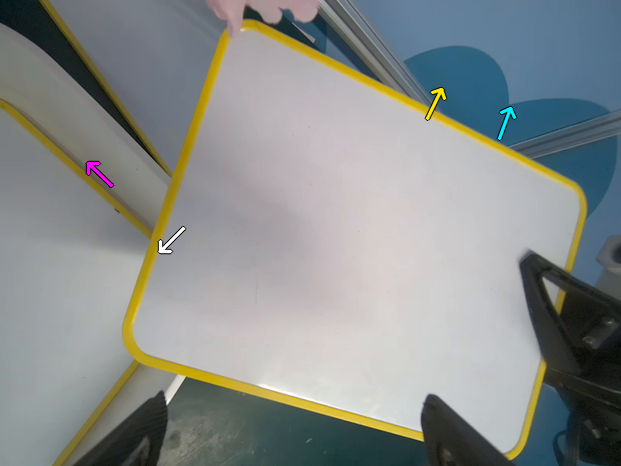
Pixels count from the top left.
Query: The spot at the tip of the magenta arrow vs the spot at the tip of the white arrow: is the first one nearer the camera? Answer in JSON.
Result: {"value": false}
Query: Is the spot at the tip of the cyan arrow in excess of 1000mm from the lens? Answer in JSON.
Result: {"value": false}
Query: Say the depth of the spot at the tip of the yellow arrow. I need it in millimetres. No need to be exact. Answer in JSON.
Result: {"value_mm": 557}
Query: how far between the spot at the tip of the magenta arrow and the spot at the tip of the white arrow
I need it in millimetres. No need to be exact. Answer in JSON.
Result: {"value_mm": 141}
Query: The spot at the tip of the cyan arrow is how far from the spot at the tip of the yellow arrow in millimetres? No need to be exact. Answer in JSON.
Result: {"value_mm": 160}
